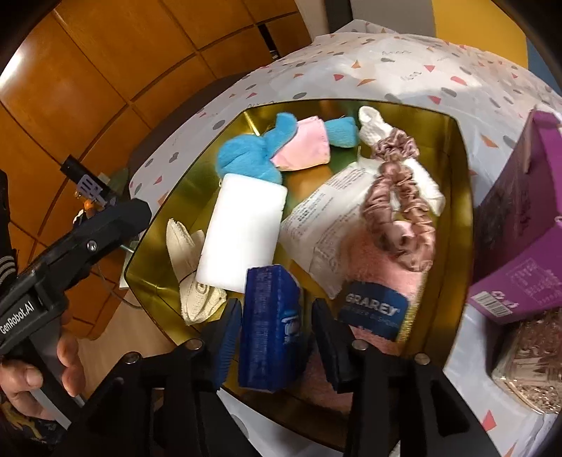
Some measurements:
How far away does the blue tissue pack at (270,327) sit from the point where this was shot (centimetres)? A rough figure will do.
11cm
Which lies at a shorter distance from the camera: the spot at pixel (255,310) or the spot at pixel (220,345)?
the spot at pixel (220,345)
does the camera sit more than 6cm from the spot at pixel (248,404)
yes
